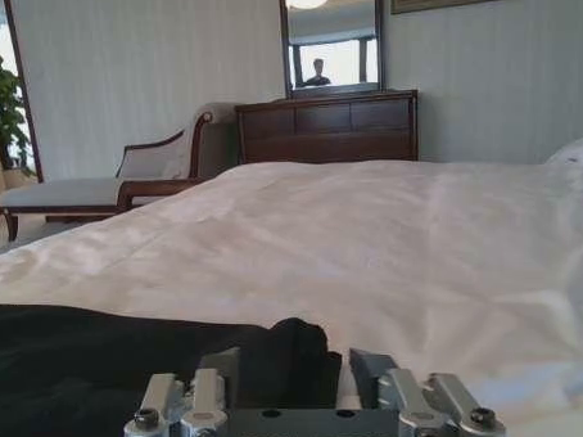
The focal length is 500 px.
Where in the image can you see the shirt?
(297, 343)

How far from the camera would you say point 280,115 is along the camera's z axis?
3253mm

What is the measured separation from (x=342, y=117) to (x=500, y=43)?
1116 mm

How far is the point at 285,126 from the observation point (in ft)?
10.682

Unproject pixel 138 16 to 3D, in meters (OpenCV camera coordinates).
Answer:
(-1.171, -1.536, 3.865)

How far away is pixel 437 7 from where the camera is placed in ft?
10.871

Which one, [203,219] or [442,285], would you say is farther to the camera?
[203,219]

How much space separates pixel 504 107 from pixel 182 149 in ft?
6.993

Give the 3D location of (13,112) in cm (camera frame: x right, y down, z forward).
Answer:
(-276.7, -105.4, 493.4)

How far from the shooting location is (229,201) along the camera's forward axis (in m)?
1.034

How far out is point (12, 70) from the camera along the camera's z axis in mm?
4807

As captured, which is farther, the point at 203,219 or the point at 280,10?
the point at 280,10

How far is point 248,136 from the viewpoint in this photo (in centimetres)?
333.9

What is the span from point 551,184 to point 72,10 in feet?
13.339

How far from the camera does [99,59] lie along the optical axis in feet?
13.236

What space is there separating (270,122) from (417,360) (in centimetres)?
299.7

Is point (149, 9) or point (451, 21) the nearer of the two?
point (451, 21)

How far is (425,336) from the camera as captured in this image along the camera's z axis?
0.424m
